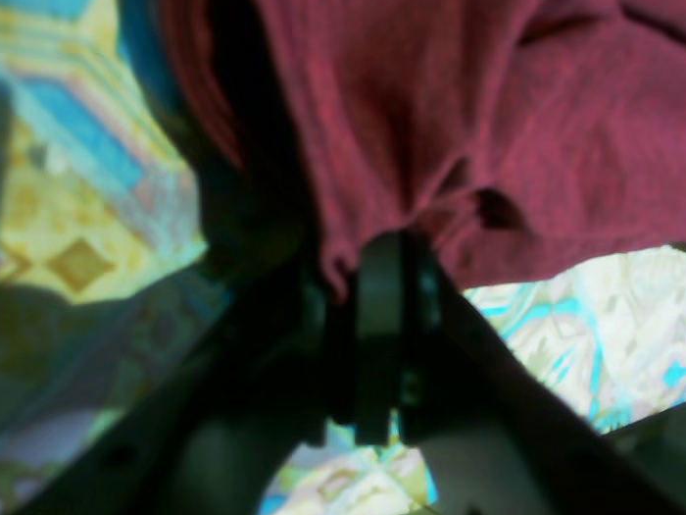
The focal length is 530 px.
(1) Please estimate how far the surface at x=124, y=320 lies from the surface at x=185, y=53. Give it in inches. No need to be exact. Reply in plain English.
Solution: Straight-line distance, the surface at x=124, y=320 to the surface at x=185, y=53: 2 in.
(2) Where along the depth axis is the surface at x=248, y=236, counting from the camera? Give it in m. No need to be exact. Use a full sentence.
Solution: In this image, the depth of the surface at x=248, y=236 is roughly 0.10 m.
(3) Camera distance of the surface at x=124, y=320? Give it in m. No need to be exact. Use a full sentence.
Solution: The estimated depth of the surface at x=124, y=320 from the camera is 0.10 m.
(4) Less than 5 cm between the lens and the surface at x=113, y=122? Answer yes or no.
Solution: No
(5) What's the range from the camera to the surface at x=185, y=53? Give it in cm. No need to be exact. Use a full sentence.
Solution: Along the camera's viewing axis, the surface at x=185, y=53 is 8 cm out.
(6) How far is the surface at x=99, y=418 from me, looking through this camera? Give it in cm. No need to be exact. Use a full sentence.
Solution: From where the picture was taken, the surface at x=99, y=418 is about 10 cm away.
